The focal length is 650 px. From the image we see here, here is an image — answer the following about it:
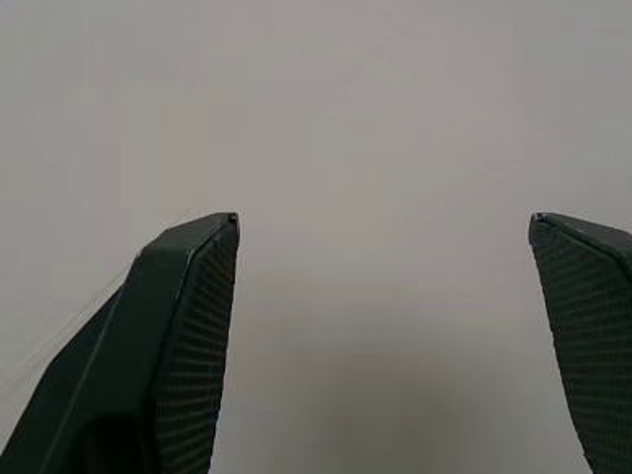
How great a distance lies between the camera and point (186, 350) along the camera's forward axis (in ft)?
0.229

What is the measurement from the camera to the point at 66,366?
0.065 metres

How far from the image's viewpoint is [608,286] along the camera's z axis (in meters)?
0.076

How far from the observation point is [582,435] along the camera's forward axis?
0.086 metres

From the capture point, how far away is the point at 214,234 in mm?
86

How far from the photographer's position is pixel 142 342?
6.5cm

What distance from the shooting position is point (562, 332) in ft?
0.303

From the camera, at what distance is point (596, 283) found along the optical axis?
3.09 inches

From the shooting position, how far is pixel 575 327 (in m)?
0.087
